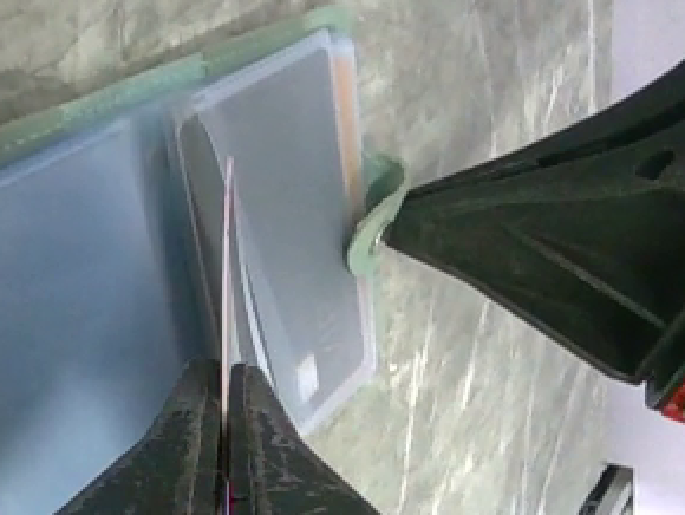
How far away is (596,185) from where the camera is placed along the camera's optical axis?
0.226 m

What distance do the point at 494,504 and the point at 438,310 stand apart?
0.114 metres

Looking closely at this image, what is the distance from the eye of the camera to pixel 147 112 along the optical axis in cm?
17.0

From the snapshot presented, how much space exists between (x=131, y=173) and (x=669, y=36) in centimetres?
38.8

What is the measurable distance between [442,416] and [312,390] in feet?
0.373

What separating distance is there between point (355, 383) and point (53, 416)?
105 millimetres

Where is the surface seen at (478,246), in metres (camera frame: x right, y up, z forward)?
(0.036, 0.003, 0.259)

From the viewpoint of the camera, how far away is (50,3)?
6.21 inches

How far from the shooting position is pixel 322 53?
217 millimetres

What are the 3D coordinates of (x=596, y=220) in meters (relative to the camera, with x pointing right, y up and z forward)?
(0.063, 0.009, 0.239)

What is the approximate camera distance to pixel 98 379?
165 mm

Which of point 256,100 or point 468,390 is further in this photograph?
point 468,390

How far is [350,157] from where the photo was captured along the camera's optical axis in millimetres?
232

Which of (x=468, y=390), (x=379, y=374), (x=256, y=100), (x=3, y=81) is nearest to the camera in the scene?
(x=3, y=81)

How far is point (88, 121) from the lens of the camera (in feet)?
0.527

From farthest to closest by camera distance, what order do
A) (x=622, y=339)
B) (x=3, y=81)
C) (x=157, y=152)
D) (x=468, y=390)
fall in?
(x=468, y=390), (x=622, y=339), (x=157, y=152), (x=3, y=81)

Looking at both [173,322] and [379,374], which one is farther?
[379,374]

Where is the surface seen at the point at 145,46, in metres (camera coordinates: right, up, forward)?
(-0.039, 0.042, 0.180)

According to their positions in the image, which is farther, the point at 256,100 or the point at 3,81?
the point at 256,100

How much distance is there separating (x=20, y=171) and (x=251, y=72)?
6.3cm

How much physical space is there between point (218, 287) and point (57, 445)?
0.049m

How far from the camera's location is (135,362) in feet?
0.568

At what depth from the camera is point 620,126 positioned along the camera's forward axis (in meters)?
0.238
